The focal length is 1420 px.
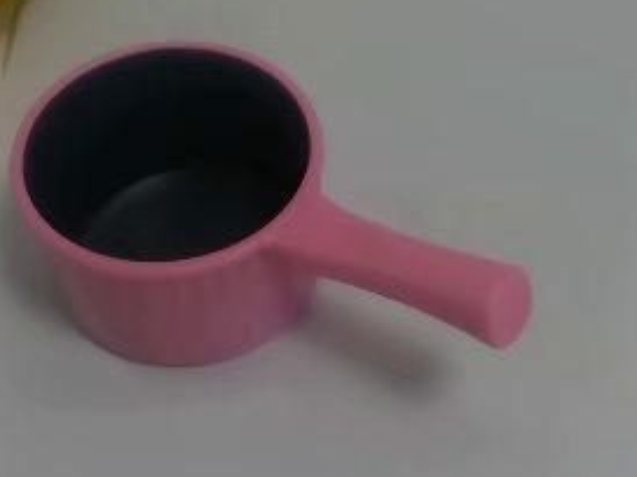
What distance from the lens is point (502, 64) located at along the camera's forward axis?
509 mm

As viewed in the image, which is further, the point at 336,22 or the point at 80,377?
the point at 336,22

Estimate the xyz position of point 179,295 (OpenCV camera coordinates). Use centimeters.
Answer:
(-3.8, 1.6, 40.0)

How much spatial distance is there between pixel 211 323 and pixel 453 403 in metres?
0.075

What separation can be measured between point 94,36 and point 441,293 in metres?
0.214

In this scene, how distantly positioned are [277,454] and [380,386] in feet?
0.123

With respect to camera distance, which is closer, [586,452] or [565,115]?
[586,452]

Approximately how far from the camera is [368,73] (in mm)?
511

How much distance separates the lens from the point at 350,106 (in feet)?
1.646

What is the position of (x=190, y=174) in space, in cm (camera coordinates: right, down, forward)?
(-4.1, -2.1, 47.7)

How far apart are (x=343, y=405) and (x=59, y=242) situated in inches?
3.74

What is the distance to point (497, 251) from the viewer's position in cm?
45.7

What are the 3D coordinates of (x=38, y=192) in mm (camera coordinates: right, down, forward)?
(-80, -13, 424)

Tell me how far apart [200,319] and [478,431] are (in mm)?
87

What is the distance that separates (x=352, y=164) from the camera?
48.5 cm

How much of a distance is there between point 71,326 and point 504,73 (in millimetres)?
175

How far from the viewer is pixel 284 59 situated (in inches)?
20.41

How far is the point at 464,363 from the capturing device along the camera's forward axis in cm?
43.2

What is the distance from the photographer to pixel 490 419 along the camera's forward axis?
1.373 feet

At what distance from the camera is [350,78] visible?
1.673ft

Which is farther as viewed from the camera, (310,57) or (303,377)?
(310,57)
